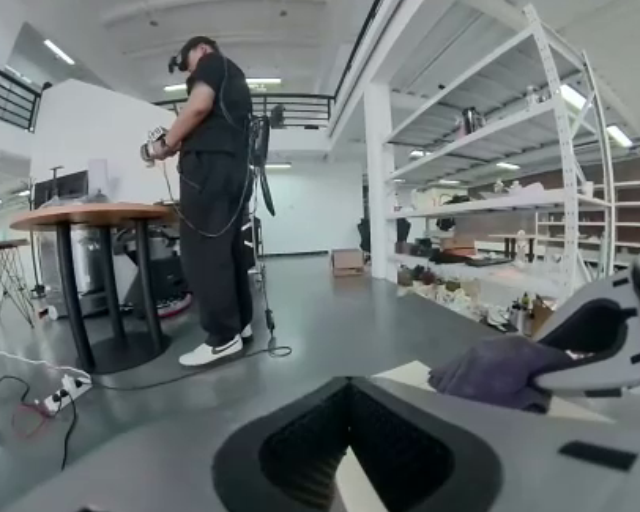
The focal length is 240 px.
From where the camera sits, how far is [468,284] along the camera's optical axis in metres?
2.226

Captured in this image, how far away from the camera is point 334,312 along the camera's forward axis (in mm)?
1719

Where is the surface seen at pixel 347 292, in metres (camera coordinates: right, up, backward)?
(0.268, -0.357, -2.292)

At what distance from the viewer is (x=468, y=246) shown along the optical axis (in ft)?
6.148

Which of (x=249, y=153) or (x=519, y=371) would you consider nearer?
(x=519, y=371)

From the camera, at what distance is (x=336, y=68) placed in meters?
5.015

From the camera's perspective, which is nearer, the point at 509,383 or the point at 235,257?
the point at 509,383

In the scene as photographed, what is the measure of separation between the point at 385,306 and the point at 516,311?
959 millimetres

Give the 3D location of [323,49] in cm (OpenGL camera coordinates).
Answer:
(-1.7, 522.0, -491.7)

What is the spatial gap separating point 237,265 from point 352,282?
68.45 inches

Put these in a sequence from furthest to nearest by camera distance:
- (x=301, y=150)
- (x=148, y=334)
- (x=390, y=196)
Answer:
(x=301, y=150), (x=390, y=196), (x=148, y=334)

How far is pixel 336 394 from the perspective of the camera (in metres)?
0.098

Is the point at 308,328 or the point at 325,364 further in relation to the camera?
the point at 308,328

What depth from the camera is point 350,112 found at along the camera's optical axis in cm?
320.6

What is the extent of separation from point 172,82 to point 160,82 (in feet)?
1.265

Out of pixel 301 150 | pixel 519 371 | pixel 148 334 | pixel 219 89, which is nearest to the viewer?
pixel 519 371

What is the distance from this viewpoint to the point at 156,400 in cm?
74.3

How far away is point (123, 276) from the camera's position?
1618mm

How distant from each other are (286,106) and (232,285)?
17.448ft

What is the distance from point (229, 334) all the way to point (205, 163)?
2.550ft

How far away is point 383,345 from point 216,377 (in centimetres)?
80.7

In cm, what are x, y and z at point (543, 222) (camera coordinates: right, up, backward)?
(559.3, 87.3, -449.6)

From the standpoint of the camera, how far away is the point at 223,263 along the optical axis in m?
1.018
